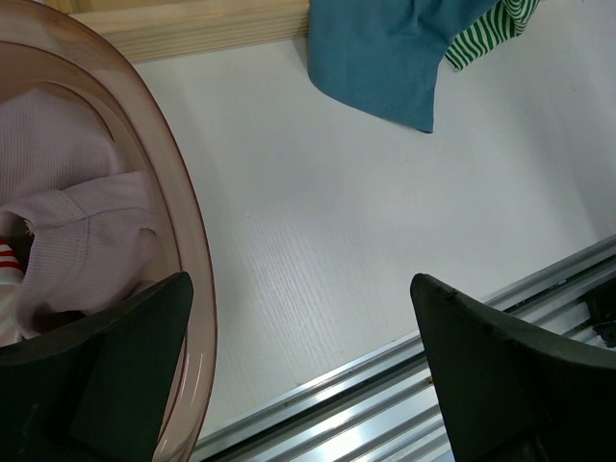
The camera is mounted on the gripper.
**Does the pale pink garment located at [92, 228] sit on the left-hand side of the gripper in this picture? Answer in JSON.**
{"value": true}

**How far ahead of the fingertips, along the gripper's axis, is the pale pink garment located at [92, 228], in m? Answer in JSON.**
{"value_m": 0.054}

**What's the lateral misalignment of the striped cloth located at [503, 23] relative to the jaws, in m? Answer in JSON. Positive means right.**
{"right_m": 0.214}

**How deep is the striped cloth located at [503, 23] relative to the fingertips, in the gripper's pointing direction, in m? Answer in JSON.**
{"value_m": 0.363}

